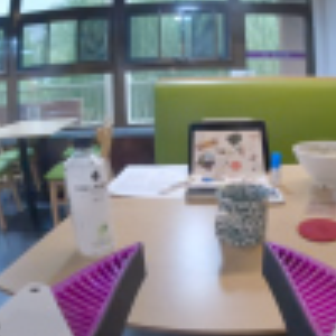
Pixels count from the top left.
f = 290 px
Checking: how far is the small patterned cup at (240,219) from my camera right now? (Unit: m)
0.47
Checking: how far is the green bench at (267,105) from my camera right now? (Unit: m)
1.29
Checking: how far is the white bottle-ish container at (89,196) from my camera right now? (Unit: m)
0.44
Checking: how far is the box at (226,152) from my camera right now? (Unit: m)
0.91
Checking: how far is the point at (209,48) from my camera right now? (Unit: m)
3.01
Checking: how far is the point at (330,132) from my camera right now? (Unit: m)
1.30
